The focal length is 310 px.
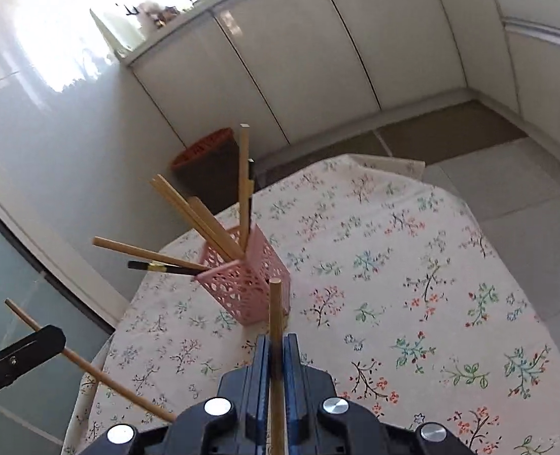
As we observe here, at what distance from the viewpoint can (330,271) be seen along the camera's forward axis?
0.381 m

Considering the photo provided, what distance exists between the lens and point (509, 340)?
20.9cm

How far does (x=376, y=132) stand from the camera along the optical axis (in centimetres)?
120.1

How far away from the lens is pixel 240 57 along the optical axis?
3.433ft

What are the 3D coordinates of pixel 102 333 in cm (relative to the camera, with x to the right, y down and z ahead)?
(-35.4, 19.9, 52.1)

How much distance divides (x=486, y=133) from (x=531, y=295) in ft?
2.187

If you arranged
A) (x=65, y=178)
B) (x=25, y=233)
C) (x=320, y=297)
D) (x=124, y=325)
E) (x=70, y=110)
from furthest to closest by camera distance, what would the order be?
1. (x=70, y=110)
2. (x=65, y=178)
3. (x=124, y=325)
4. (x=25, y=233)
5. (x=320, y=297)

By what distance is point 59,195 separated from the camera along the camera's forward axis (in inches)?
24.90

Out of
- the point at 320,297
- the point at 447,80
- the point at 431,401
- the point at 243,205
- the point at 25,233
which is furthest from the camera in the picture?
the point at 447,80

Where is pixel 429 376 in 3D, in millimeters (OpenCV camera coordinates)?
(132, 125, 226)

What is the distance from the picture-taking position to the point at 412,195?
0.418m

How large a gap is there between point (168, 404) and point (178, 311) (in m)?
0.167

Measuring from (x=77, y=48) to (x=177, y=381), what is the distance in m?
1.109

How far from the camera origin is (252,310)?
361mm

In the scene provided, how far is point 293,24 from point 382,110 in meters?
0.486

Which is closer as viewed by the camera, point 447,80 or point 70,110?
point 70,110

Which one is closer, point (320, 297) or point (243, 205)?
point (243, 205)

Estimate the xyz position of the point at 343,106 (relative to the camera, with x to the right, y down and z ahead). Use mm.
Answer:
(249, -483, 1160)

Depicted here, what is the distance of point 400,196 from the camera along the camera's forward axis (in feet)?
1.412

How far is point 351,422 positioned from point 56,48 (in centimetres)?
116.7

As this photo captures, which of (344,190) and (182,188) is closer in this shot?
(344,190)

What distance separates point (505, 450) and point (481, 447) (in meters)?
0.022

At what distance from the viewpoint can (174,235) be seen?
102.7cm
